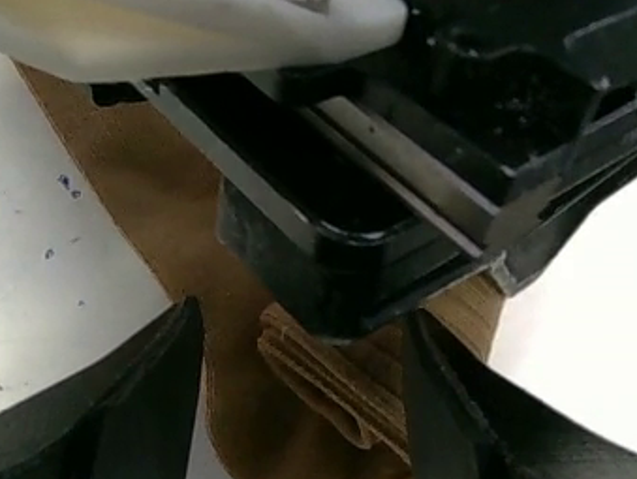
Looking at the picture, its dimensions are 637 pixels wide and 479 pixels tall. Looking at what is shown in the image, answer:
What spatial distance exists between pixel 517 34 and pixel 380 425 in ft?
0.39

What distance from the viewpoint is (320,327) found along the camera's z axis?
7.8 cm

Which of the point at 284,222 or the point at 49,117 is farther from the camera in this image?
the point at 49,117

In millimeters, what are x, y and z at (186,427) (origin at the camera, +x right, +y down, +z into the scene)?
(-24, 34, 134)

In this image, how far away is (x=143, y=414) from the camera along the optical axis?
0.342ft

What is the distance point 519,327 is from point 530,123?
0.521ft

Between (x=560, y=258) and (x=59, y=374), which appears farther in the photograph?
(x=560, y=258)

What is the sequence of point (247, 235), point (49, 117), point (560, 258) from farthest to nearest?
1. point (560, 258)
2. point (49, 117)
3. point (247, 235)

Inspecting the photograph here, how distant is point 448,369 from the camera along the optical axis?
0.349 feet

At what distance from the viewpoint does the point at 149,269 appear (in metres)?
0.17

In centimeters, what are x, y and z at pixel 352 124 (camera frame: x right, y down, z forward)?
(0.3, -1.1, 7.0)

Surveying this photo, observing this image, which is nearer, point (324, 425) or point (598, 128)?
point (598, 128)

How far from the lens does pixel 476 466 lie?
0.07m

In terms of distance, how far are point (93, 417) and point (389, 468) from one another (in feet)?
0.34

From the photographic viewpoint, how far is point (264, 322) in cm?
17.3

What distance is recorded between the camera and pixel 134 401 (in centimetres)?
10.0

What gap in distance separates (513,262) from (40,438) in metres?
0.10

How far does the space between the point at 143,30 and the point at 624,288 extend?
20.3 cm

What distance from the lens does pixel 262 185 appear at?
7.1 centimetres

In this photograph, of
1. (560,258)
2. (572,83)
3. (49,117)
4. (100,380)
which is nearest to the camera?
(572,83)

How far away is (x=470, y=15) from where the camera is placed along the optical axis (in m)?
0.06

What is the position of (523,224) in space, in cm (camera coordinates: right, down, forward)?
(1.8, -0.1, 6.6)

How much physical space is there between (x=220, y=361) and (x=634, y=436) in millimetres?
135
